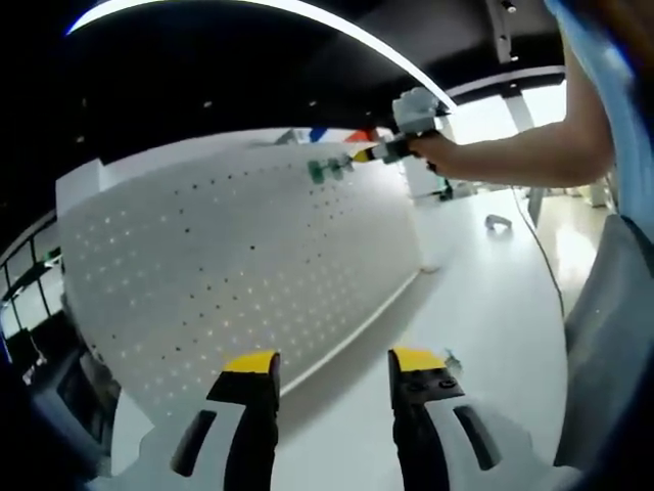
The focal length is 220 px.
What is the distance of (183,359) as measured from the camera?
203mm

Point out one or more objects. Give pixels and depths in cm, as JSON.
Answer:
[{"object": "white pegboard mounting plate", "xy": [225, 266], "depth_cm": 25.7}, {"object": "white table", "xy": [491, 307], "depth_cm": 31.2}]

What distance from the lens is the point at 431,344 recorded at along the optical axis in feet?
0.988

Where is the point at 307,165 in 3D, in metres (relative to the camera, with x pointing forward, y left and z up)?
(0.350, 0.041, 0.146)

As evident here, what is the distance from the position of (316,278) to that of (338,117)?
4009 millimetres

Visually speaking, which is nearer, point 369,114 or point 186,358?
point 186,358

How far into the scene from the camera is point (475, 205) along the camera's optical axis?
3.951 ft

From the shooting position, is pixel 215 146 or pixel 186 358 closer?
pixel 186 358

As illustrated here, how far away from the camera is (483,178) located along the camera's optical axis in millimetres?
251

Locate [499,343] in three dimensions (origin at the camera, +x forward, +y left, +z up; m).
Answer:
(0.227, -0.249, -0.137)

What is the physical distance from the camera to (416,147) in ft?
0.972

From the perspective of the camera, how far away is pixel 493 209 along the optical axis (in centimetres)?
95.8

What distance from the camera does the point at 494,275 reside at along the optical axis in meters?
0.399

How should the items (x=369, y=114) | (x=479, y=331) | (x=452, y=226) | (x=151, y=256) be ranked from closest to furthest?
(x=151, y=256) → (x=479, y=331) → (x=452, y=226) → (x=369, y=114)

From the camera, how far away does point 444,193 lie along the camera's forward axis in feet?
6.573

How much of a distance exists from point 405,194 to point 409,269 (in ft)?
0.672

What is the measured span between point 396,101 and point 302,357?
44.7cm

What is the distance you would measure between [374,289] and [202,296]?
0.332m
